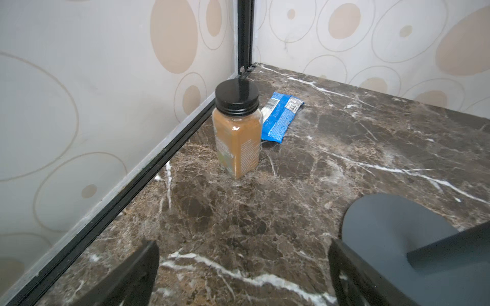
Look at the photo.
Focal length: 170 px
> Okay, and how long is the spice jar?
About 10.6 centimeters
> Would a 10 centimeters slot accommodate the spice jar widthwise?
Yes
